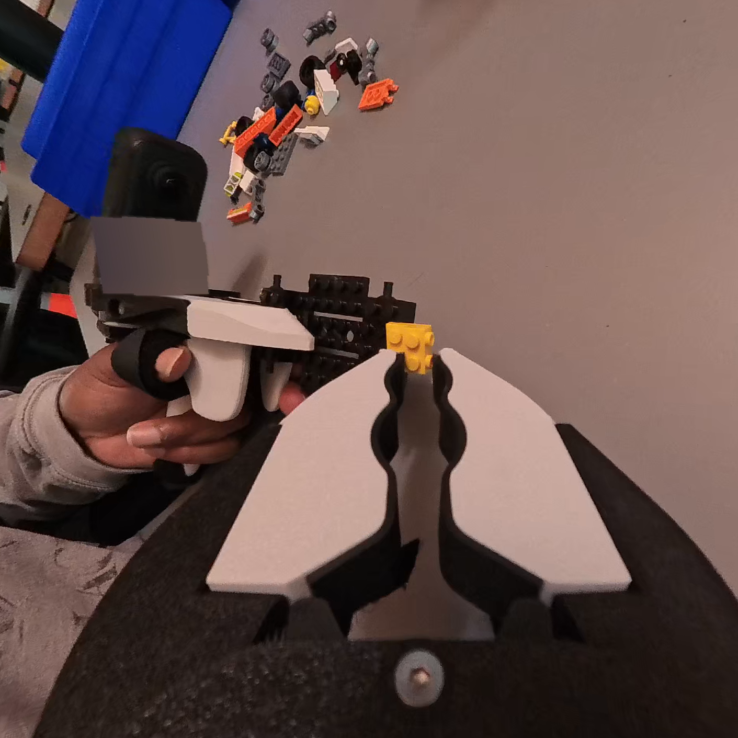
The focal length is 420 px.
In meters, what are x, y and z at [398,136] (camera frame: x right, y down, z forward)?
(0.022, -0.139, 0.258)

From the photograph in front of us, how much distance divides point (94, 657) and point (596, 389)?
0.15 metres

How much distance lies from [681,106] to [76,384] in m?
0.32

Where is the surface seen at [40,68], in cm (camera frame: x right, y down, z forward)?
(-50.7, -47.4, 75.7)

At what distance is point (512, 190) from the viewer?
19.1 cm

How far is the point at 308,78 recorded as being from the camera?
13.12 inches

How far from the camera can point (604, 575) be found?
2.33 inches

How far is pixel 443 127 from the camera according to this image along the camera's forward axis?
0.23 meters

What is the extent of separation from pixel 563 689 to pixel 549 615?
0.036 ft

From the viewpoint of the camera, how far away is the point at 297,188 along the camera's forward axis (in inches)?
12.75

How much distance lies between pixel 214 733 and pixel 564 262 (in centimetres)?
17.4

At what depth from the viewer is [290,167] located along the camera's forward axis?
13.42 inches

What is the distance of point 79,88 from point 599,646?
2.006 ft

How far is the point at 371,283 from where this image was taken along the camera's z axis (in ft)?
0.80

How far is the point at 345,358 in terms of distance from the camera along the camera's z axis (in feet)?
0.57

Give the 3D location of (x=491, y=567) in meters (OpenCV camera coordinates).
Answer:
(0.020, 0.032, 0.064)

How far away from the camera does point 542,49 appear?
0.653ft
